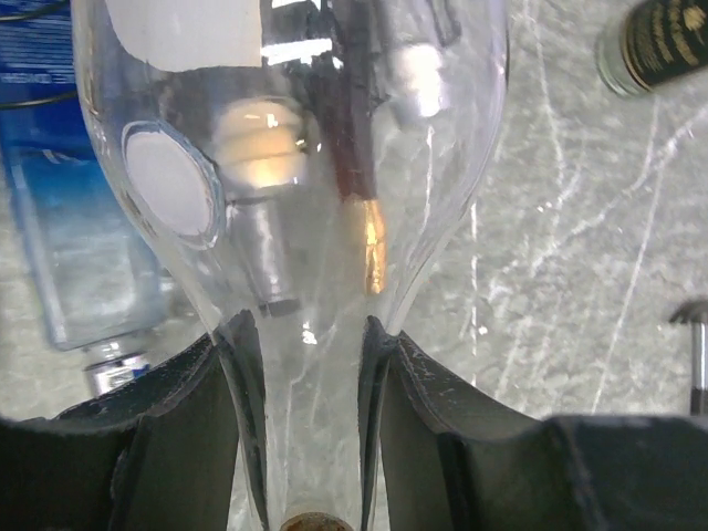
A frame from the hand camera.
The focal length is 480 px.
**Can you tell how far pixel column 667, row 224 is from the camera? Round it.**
48 centimeters.

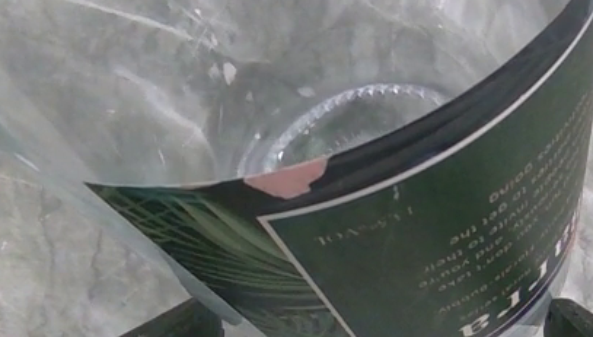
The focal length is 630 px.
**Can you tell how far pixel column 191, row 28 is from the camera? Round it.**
20 centimeters.

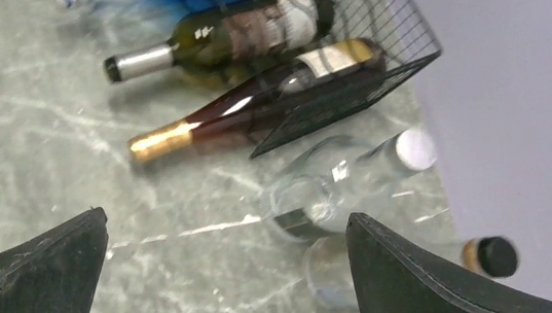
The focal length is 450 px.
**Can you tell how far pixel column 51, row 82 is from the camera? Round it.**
49 centimeters.

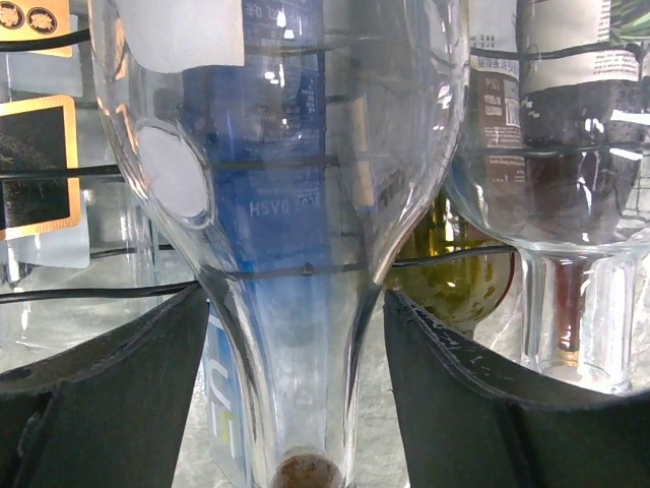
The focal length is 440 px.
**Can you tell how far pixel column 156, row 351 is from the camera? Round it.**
10 centimeters.

